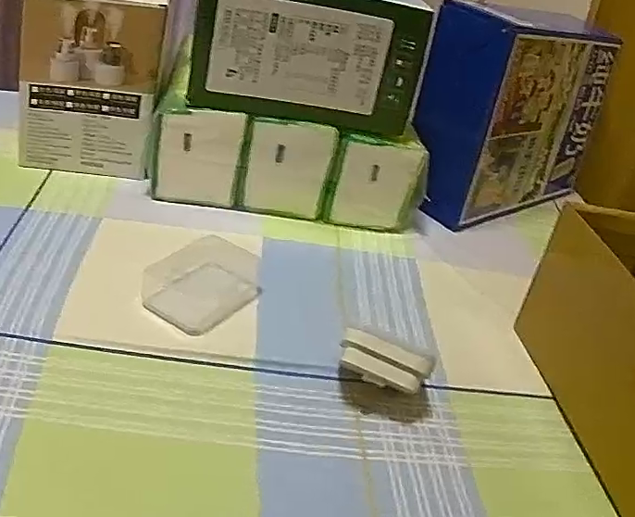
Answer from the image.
Tell me the distance between the camera and the checked tablecloth @ 125,491.

Close to 36.7 cm.

How far from the camera would you say the spot at pixel 82,100 is?

The spot at pixel 82,100 sits about 61.9 cm away.

Tell me how much more distant the spot at pixel 628,59 is than the spot at pixel 72,36.

27.2 cm behind.

